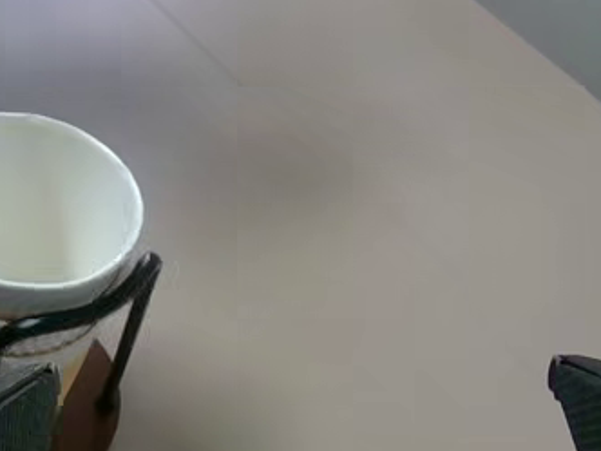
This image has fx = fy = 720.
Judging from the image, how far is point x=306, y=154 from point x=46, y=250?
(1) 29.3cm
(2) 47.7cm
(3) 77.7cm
(1)
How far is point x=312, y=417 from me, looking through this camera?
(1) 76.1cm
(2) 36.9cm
(2)
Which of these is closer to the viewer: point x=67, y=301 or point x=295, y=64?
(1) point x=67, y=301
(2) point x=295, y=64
(1)
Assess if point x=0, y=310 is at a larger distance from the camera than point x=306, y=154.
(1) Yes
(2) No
(2)
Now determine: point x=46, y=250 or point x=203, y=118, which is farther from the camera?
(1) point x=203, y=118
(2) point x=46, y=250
(1)
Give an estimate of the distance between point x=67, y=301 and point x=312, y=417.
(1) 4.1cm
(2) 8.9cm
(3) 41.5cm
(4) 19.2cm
(4)
